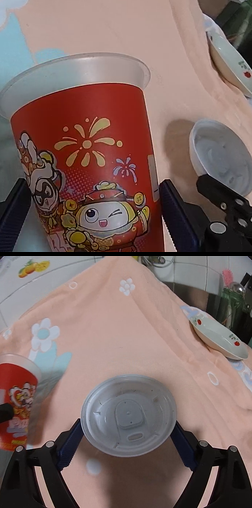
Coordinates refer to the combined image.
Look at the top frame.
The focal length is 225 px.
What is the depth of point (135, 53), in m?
0.282
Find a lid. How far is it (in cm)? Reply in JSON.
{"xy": [223, 159], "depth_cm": 21.4}
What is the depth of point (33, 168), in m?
0.097
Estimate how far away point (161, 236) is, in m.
0.101
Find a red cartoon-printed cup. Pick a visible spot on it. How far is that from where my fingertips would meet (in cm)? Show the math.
Where the fingertips would meet: pixel (94, 183), depth ≈ 13.1 cm
Red cartoon-printed cup: pixel (90, 180), depth ≈ 8.9 cm
Ahead = object depth - fingertip depth = 8.9 - 13.1 = -4.2 cm
Right of the fingertips ≈ -0.2 cm
Down from the fingertips ≈ -1.2 cm
Total distance = √(ahead² + right² + down²) = √((-4.2)² + (-0.2)² + (-1.2)²) = 4.4 cm
